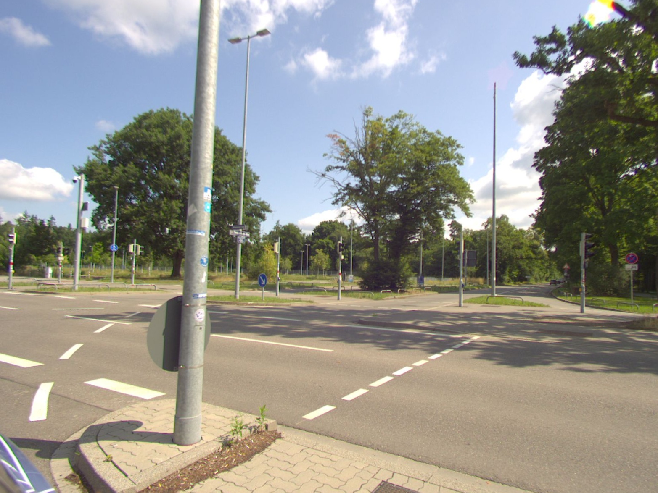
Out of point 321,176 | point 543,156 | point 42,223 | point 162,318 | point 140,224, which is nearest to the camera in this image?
point 162,318

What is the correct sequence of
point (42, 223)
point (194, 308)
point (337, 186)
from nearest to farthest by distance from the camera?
point (194, 308) → point (337, 186) → point (42, 223)

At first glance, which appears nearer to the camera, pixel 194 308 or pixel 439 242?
pixel 194 308

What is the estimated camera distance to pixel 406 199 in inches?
1183

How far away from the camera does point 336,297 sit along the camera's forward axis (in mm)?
26627

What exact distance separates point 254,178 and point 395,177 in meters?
23.6

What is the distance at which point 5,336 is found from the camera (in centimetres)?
896

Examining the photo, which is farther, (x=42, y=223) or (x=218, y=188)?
(x=42, y=223)

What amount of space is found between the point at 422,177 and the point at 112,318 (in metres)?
23.4

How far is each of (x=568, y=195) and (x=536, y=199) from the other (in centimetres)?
1230

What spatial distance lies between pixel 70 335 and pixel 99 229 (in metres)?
49.5

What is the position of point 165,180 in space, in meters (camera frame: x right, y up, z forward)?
(-16.79, 6.56, 43.79)

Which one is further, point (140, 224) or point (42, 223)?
point (42, 223)

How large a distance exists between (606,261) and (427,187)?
2635cm

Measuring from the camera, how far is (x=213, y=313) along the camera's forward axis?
14.3 meters

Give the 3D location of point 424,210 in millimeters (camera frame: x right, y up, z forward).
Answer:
(6956, 2532, 29989)

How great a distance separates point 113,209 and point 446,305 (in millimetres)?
41057

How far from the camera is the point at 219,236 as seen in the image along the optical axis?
4864 centimetres

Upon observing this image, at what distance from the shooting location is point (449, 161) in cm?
3143

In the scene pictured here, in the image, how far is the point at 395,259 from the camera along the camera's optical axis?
3201cm

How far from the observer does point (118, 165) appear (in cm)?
4988

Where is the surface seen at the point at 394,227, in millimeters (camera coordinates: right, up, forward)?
(4710, 1299, 29970)

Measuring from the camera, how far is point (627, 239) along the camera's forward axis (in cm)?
3433
